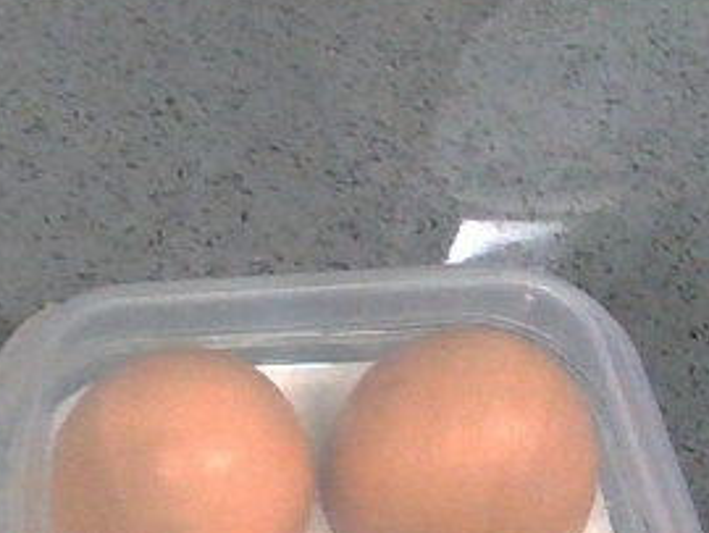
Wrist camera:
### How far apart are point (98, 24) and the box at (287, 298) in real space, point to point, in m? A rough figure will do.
0.16 m

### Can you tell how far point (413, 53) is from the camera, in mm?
295 mm

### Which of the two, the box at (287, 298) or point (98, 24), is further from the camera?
point (98, 24)

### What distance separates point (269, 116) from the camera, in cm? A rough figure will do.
27 cm

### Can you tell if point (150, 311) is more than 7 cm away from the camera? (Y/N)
Y

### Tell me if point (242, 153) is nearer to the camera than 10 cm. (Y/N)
N

